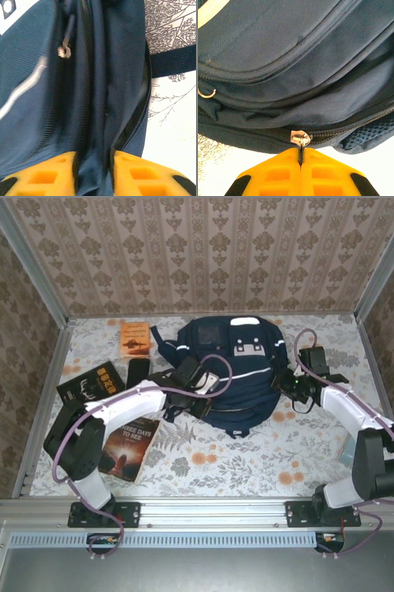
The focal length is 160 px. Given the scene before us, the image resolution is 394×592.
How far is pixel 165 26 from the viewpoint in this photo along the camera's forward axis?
158 mm

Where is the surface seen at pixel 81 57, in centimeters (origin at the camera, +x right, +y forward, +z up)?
(-1.1, 10.0, 2.6)

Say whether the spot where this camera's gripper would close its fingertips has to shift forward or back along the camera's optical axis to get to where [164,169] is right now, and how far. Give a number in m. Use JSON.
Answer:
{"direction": "back", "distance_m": 0.024}

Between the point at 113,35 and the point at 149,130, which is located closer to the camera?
the point at 113,35

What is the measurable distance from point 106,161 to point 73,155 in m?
0.023

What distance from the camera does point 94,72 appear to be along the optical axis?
103 mm

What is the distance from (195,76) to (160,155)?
8.4 cm

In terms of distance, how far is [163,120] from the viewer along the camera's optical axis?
16.2 centimetres

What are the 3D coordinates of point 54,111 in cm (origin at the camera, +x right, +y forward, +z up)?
(-2.9, 10.3, -0.9)

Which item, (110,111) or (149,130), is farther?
(149,130)

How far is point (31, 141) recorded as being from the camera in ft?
0.337

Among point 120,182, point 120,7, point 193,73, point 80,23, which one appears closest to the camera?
point 120,182

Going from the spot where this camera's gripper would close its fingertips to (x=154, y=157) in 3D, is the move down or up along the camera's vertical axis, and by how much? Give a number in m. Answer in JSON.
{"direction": "down", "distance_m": 0.026}

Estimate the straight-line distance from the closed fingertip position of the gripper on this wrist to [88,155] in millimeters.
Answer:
5

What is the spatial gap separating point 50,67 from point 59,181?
0.068m

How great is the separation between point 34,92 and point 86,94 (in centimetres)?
3.4

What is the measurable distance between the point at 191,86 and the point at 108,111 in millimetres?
94

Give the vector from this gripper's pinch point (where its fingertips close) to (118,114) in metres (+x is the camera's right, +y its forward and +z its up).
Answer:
(0.016, 0.012, 0.025)

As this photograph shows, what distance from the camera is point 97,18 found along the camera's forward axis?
0.335 ft

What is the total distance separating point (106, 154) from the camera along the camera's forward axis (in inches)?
3.74

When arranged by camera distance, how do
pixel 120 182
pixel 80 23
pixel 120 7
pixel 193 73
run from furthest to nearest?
pixel 193 73, pixel 120 7, pixel 80 23, pixel 120 182

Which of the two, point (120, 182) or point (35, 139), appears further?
point (35, 139)

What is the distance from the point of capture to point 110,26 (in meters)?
0.113

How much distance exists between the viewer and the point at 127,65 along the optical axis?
112 mm

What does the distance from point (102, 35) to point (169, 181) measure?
3.42 inches

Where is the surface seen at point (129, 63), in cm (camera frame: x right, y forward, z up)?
(2.3, 11.4, 2.4)

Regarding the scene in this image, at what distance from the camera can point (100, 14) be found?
0.102m
